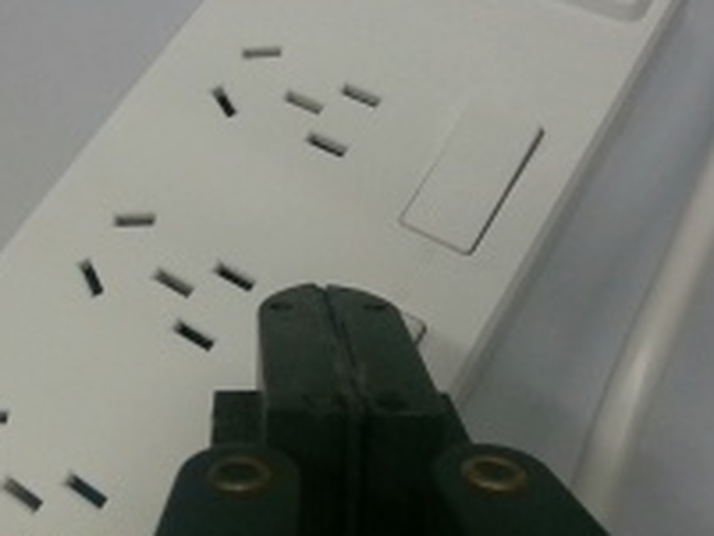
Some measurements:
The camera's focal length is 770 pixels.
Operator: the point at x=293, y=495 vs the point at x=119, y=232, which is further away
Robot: The point at x=119, y=232
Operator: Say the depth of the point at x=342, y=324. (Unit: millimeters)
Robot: ~93 mm
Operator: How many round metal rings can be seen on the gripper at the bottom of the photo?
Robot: There are two round metal rings on the gripper.
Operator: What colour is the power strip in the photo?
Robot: The power strip is white.
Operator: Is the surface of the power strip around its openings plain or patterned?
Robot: Plain and smooth
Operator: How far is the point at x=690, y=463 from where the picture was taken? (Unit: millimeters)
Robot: ~143 mm
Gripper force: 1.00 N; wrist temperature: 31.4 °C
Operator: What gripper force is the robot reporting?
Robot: 1.00 N
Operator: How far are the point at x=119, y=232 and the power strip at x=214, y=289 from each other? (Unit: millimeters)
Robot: ~23 mm
